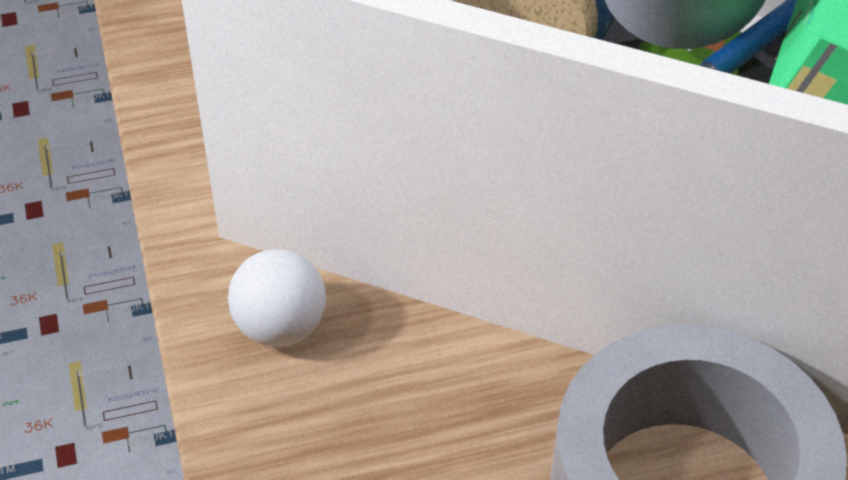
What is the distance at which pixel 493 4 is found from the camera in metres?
0.670

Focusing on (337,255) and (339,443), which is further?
(337,255)

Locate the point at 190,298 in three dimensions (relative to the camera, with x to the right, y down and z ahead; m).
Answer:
(-0.107, 0.027, 0.673)

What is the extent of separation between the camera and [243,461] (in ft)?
2.027

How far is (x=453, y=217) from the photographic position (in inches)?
24.44

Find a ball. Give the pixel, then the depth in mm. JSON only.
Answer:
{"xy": [277, 297], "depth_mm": 626}

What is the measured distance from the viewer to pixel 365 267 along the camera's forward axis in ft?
2.201

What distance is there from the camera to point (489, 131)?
574mm

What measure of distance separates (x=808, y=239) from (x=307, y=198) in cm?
22.0

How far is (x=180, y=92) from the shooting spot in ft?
2.493

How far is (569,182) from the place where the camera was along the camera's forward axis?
578 millimetres

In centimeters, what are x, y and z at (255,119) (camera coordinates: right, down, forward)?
(-7.1, -5.1, 62.2)

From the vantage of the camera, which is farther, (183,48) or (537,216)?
(183,48)

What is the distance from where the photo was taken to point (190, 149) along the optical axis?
0.734 metres

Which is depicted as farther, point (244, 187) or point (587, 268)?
point (244, 187)

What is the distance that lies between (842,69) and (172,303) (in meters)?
0.311

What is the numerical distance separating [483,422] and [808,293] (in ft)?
0.489

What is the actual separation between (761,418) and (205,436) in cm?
23.3
